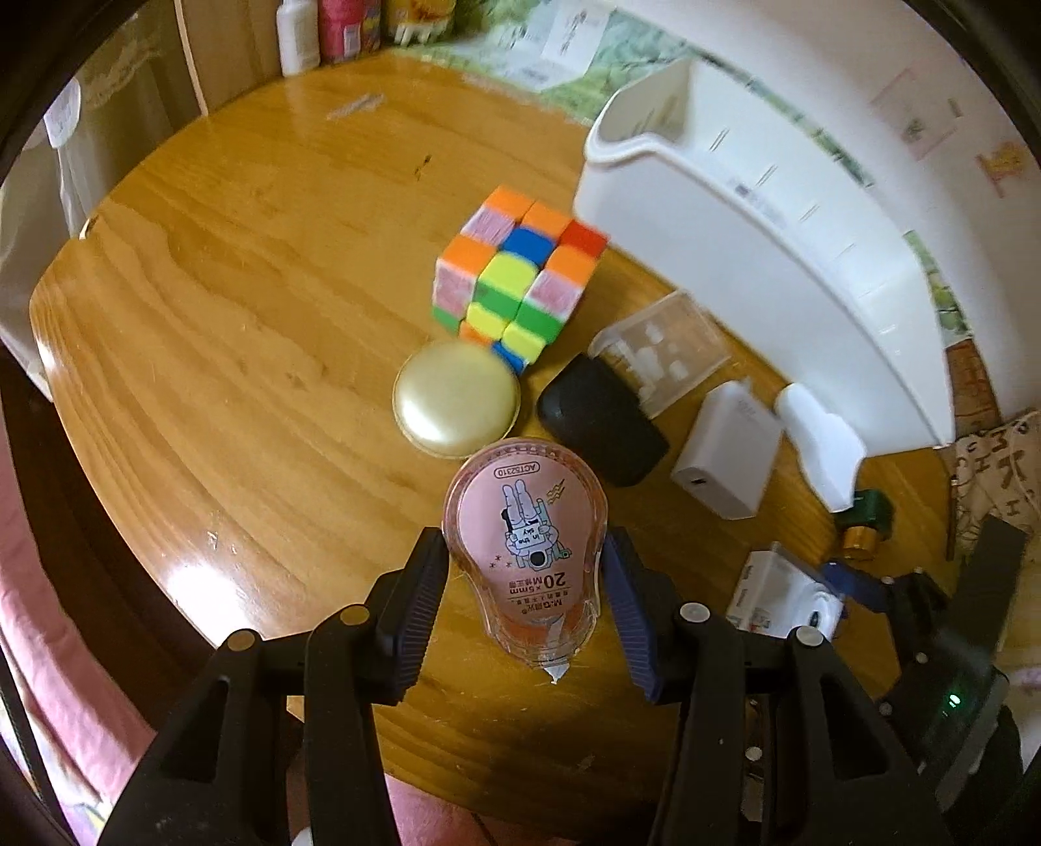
Lowering the maximum range of a depth filter until one of the pink correction tape dispenser or the black charger is dropped, which goes first?
Options: the pink correction tape dispenser | the black charger
Answer: the black charger
Which of the black charger or the pink correction tape dispenser could the wrist camera touch with a shorter straight move?
Options: the black charger | the pink correction tape dispenser
Answer: the pink correction tape dispenser
If objects were handed over in order from the top of the image to the bottom, which of the colourful puzzle cube seen at column 518, row 280 or the pink correction tape dispenser would be handed over first?
Options: the pink correction tape dispenser | the colourful puzzle cube
Answer: the colourful puzzle cube
